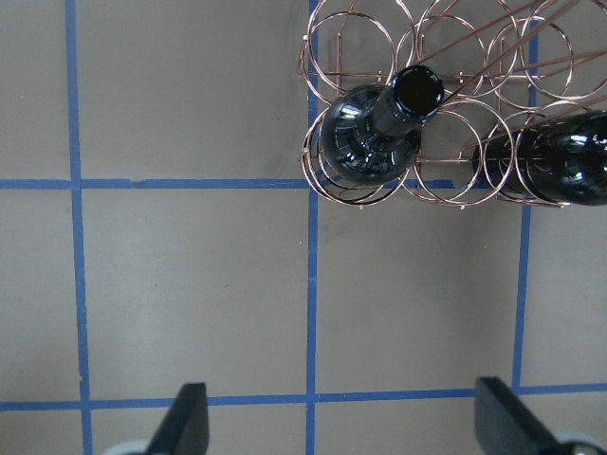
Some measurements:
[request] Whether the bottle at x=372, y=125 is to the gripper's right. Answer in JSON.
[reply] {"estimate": true}
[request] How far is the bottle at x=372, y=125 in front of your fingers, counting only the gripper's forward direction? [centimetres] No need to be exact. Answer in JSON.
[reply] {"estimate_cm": 12}
